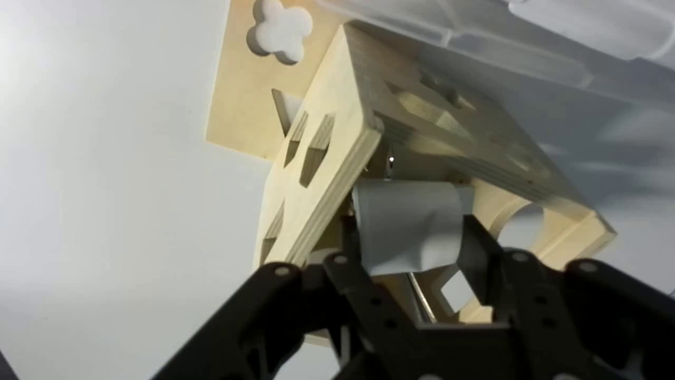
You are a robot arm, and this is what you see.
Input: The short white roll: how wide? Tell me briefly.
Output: Just about 4.2 centimeters.
